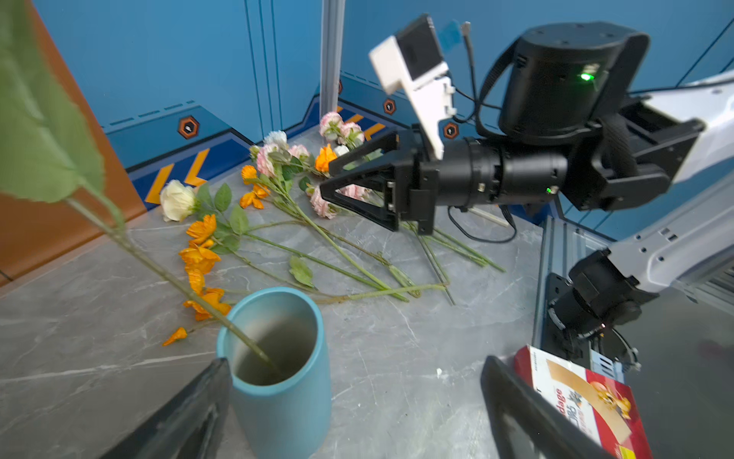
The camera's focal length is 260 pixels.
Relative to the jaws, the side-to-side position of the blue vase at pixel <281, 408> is 1.9 inches left.
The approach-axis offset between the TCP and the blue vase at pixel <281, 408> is 1.5 inches.
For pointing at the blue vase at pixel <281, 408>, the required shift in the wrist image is down.
